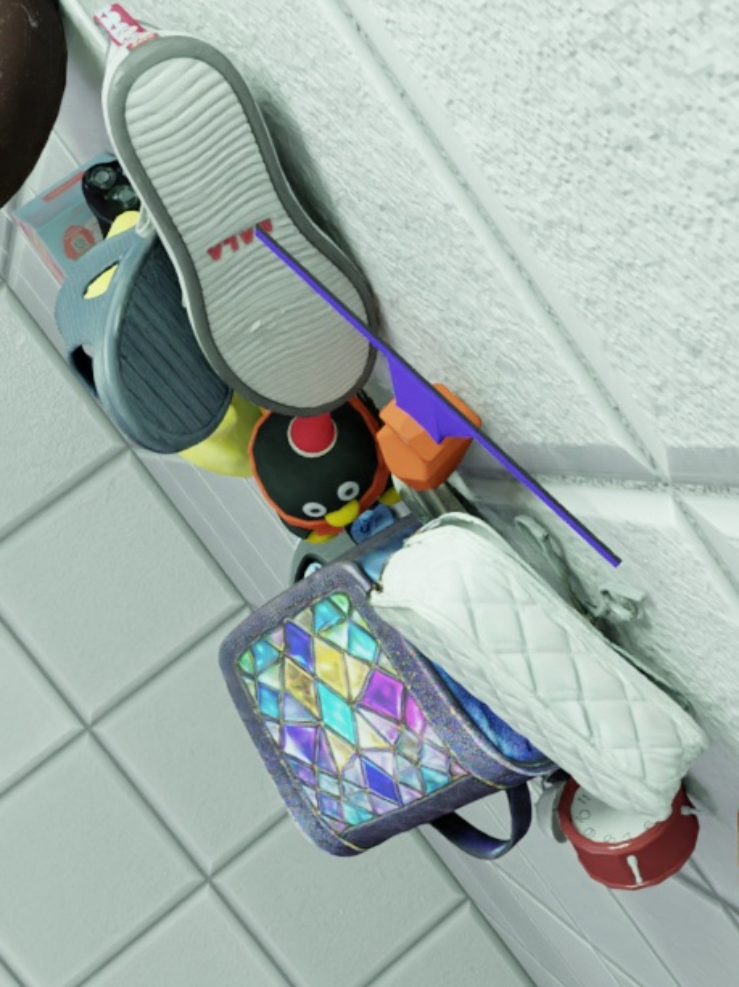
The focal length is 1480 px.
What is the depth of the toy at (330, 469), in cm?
98.7
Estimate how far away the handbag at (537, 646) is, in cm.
82.6
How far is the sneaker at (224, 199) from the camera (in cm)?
82.5
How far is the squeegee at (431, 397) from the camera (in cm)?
81.7
